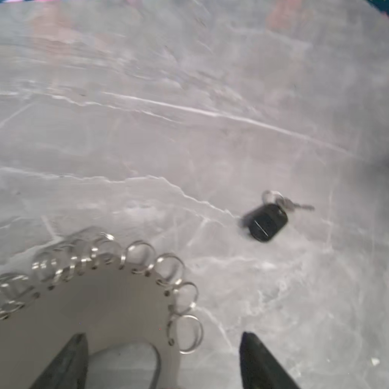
<question>Is the keys seen at [267, 221] leftward or rightward of the gripper?</question>
<answer>right</answer>
<question>how far ahead along the gripper direction is the keys seen at [267, 221]
Use inches. Just the number.</question>
<answer>4.6</answer>
